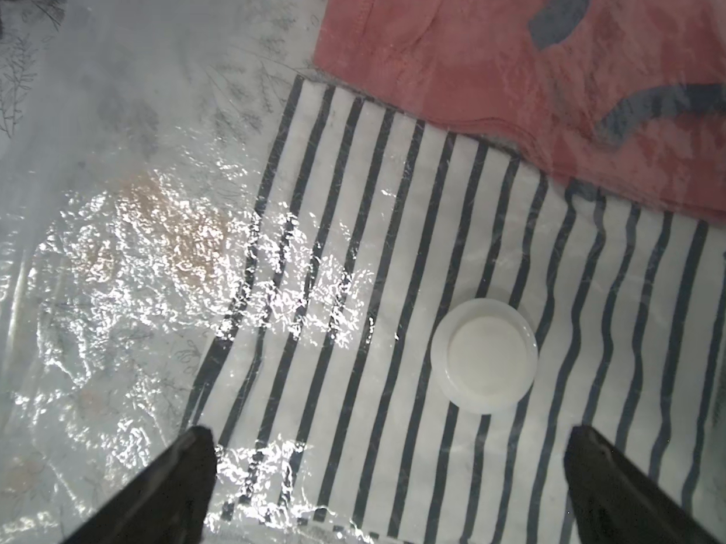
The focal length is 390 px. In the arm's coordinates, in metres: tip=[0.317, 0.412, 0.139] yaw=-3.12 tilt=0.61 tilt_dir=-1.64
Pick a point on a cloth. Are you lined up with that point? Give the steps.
Cloth: at (409, 220)
Going straight down, the gripper lands at: (378, 360)
Error right in the picture ≈ 0.017 m
Error up in the picture ≈ 0.071 m
Picture right, in the arm's axes = (cos(yaw), sin(yaw)) = (cos(-3.12), sin(-3.12)) = (-1.000, -0.022)
Picture up, in the arm's axes = (-sin(yaw), cos(yaw)) = (0.022, -1.000)
Move = error right × picture right + error up × picture up = 0.017 × (-1.000, -0.022) + 0.071 × (0.022, -1.000) = (-0.015, -0.071) m
New position = tip + move = (0.317, 0.412) + (-0.015, -0.071) = (0.302, 0.341) m
Distance to move = √((-0.015)² + (-0.071)²) = 0.073 m
Lined up (within 0.02 m)? 0.073 ≥ 0.02, so no
